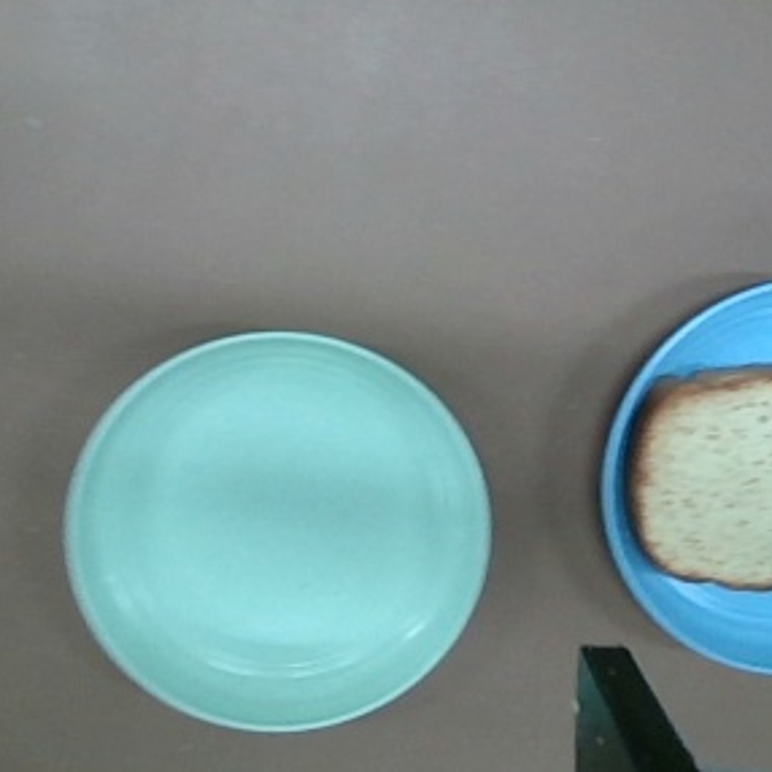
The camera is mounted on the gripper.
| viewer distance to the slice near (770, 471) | 50.8cm |
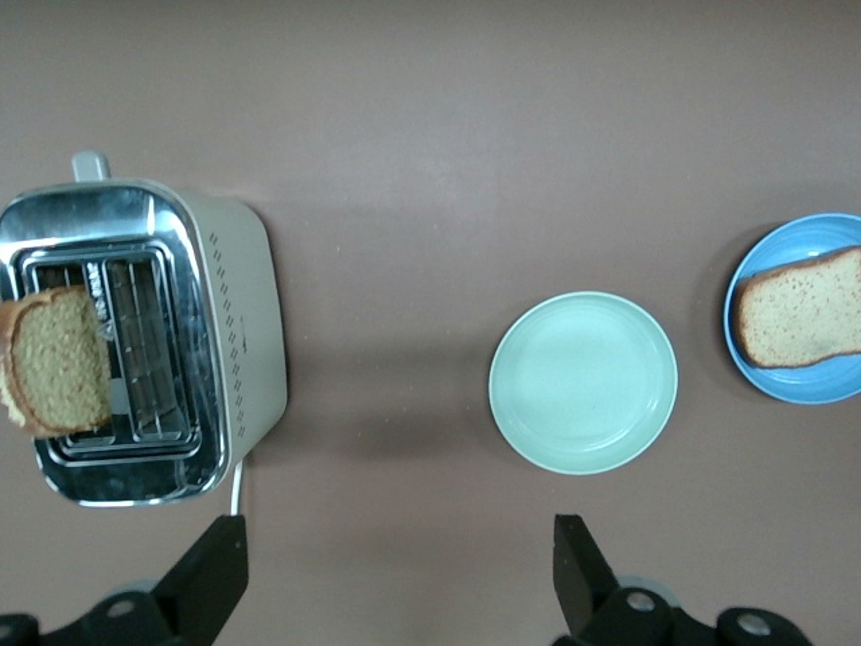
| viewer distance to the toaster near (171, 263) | 37.4cm |
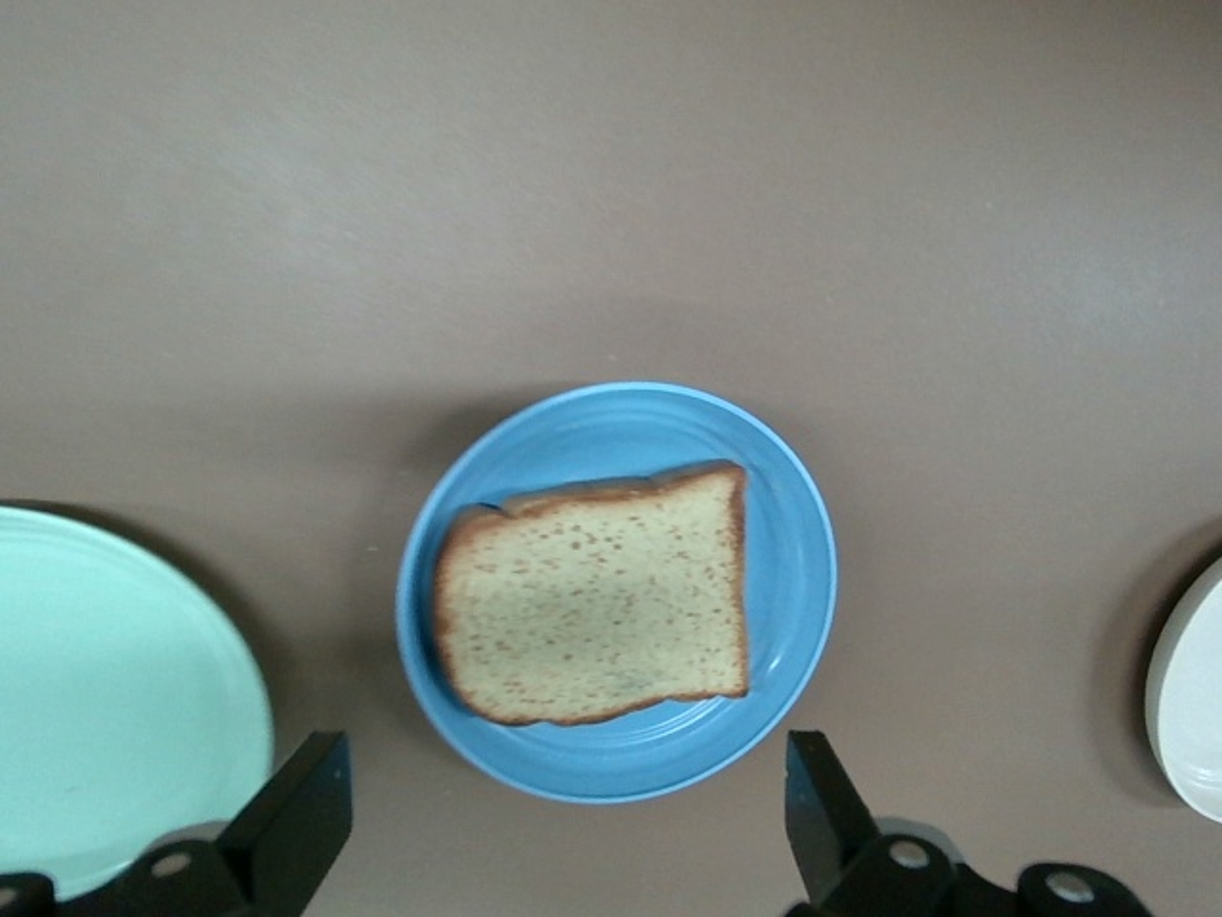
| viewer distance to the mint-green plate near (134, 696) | 30.5cm |
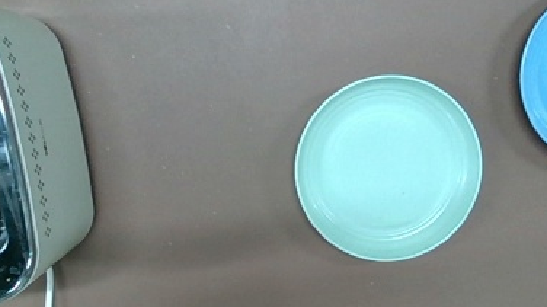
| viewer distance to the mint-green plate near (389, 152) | 61.2cm |
